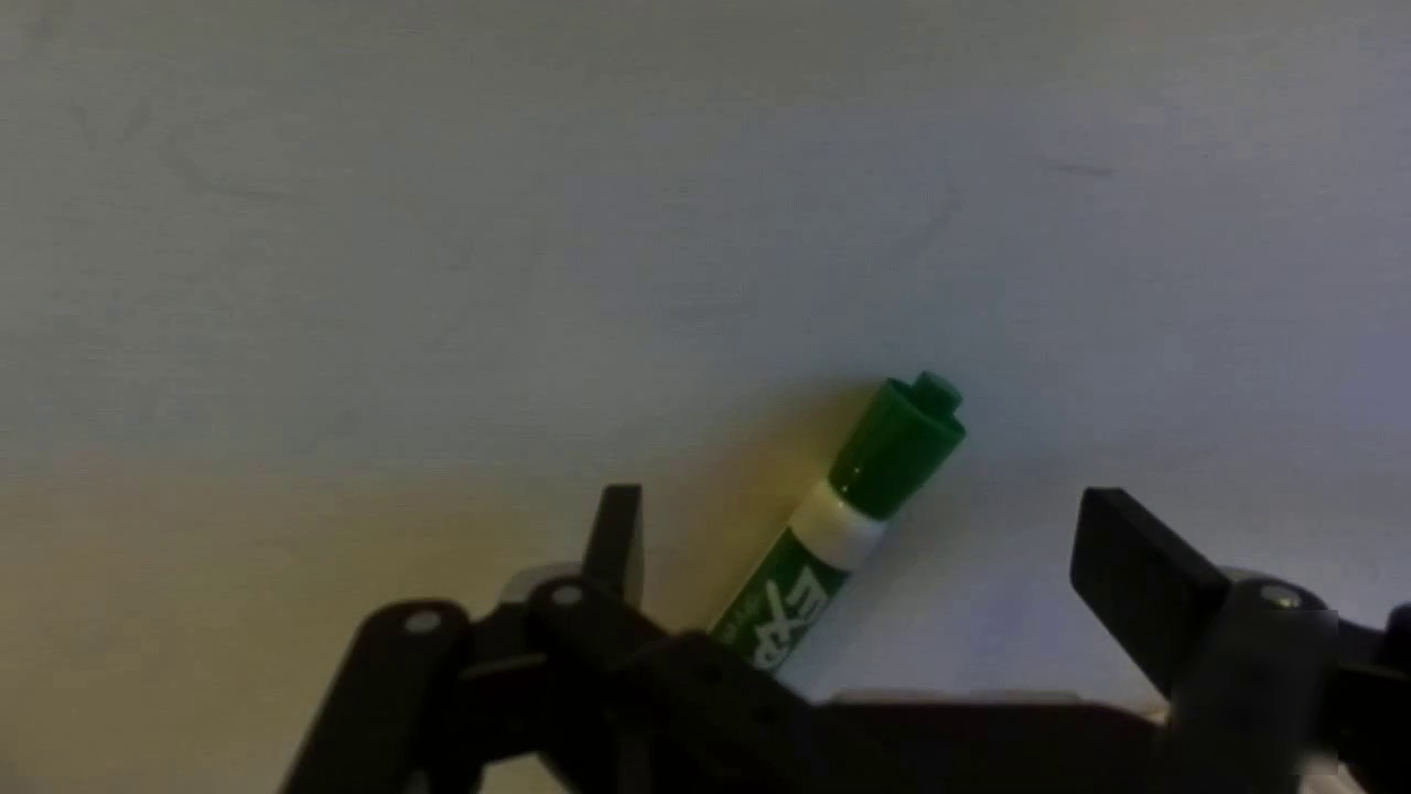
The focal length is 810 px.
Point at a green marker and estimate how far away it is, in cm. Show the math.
Location: (908, 431)
Edges: (808, 494), (876, 542)
Apparent size = sqrt((876 - 808)**2 + (542 - 494)**2) = 83 px
Actual size ~ 1.7 cm
Distance from the camera = focal length * actual size / apparent size = 810 * 1.7 / 83 = 16.6 cm
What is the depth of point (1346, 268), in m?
0.156
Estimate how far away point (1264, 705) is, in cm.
8.6
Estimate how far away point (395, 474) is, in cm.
17.3
